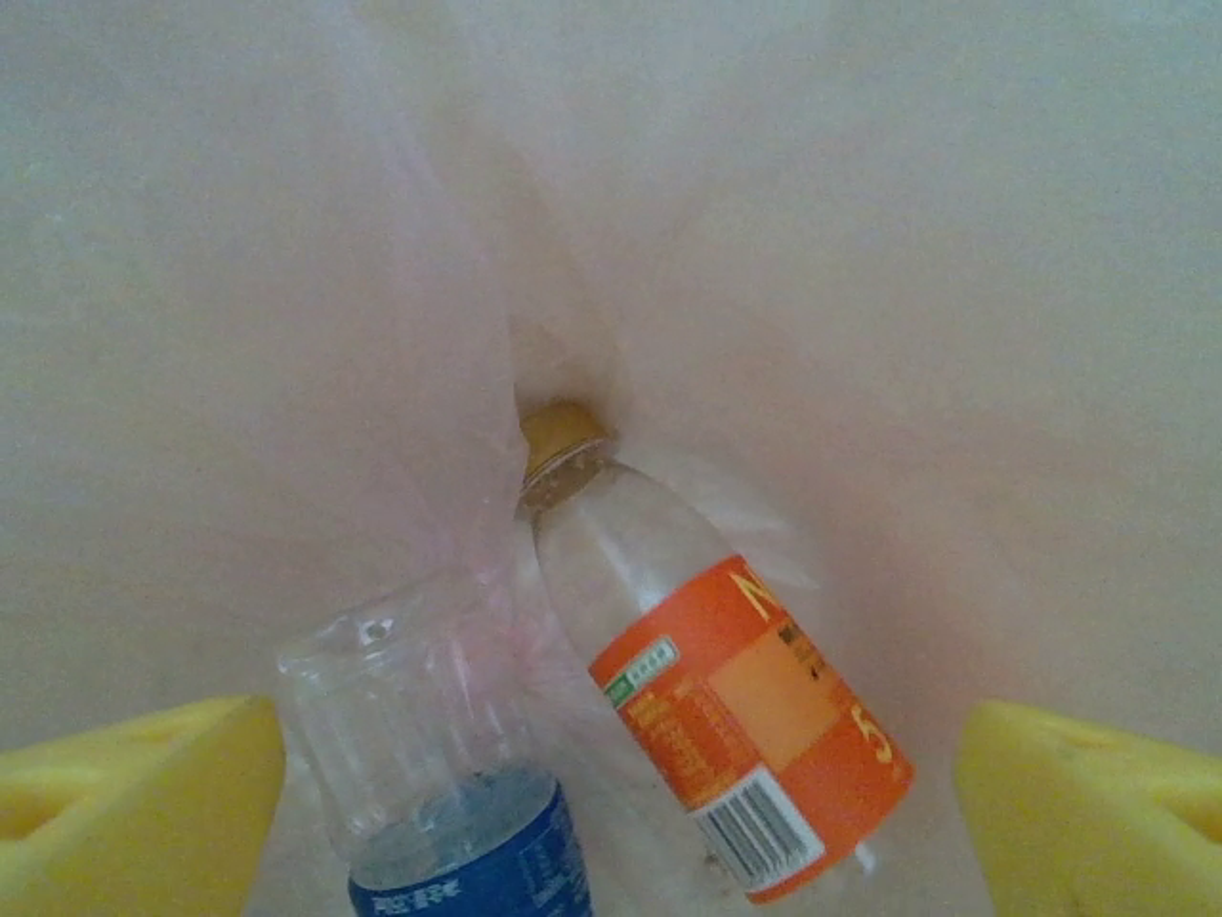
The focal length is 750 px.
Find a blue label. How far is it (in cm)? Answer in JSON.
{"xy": [443, 803], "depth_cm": 23.2}
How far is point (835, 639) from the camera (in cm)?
26.8
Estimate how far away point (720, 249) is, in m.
0.293
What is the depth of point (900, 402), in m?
0.284
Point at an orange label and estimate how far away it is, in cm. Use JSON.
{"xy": [734, 709], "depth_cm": 21.0}
